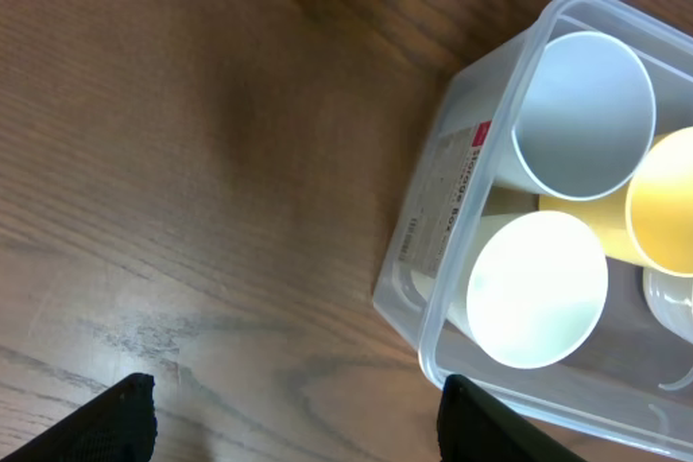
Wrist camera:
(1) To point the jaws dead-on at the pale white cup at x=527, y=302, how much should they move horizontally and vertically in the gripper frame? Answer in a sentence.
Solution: Move 117 mm right and 47 mm down.
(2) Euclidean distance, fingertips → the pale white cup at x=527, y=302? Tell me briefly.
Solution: Approximately 166 mm.
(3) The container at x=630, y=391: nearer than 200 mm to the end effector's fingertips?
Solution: no
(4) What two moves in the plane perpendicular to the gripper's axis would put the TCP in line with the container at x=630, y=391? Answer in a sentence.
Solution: You'd move 263 mm right and 176 mm down.
